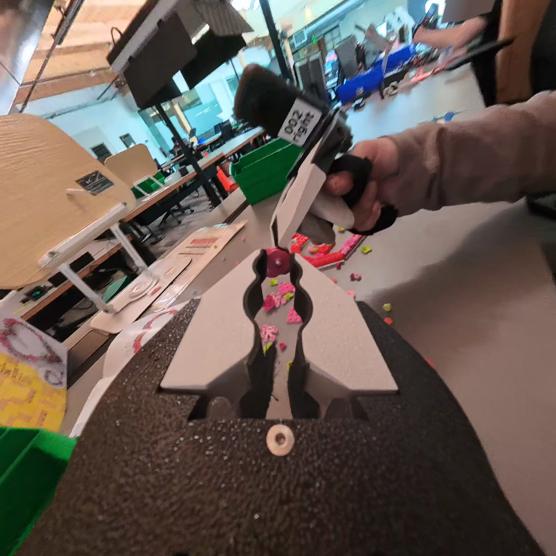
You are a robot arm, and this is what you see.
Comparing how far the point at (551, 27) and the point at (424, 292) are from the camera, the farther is the point at (551, 27).
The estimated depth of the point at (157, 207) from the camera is 1793 millimetres.
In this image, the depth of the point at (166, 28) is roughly 461 millimetres.
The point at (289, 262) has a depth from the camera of 146 millimetres.
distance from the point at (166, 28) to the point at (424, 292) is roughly 667 millimetres
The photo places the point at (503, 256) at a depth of 245 millimetres.
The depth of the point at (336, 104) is 1684 millimetres.
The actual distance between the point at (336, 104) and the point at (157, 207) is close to 1528 millimetres.
